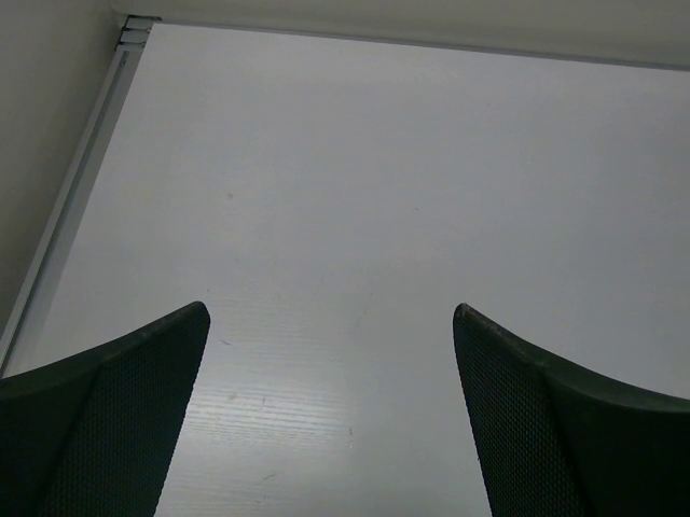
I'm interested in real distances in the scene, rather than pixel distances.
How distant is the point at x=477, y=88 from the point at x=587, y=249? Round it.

~26 cm

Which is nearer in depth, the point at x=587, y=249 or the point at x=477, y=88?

the point at x=587, y=249

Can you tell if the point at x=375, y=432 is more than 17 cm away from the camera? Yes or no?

yes

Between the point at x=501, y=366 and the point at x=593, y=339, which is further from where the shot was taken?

the point at x=593, y=339

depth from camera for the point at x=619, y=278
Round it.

~47 cm

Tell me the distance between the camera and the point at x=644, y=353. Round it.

~43 cm

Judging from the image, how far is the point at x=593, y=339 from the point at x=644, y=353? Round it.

~5 cm

